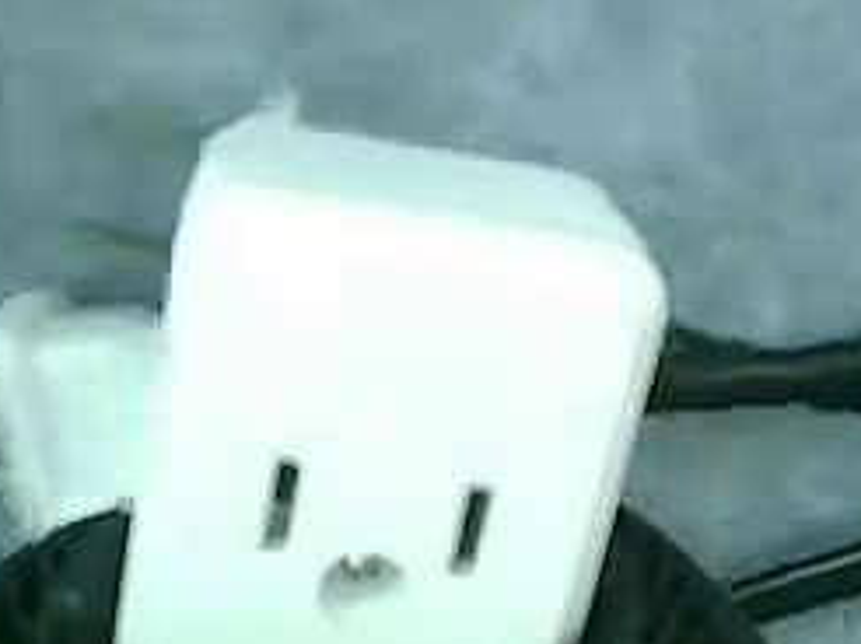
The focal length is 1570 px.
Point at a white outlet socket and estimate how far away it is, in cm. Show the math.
Location: (383, 488)
Edges: (144, 458), (596, 571)
Size in the image = sqrt((596 - 144)^2 + (571 - 458)^2) = 466 px
Actual size: about 3.2 cm
Depth = focal length * actual size / size in the image = 1570 * 3.2 / 466 = 10.8 cm
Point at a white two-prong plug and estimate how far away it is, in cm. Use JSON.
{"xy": [19, 418], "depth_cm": 15.3}
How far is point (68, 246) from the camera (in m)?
0.156
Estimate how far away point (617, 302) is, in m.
0.102
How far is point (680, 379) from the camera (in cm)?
15.0
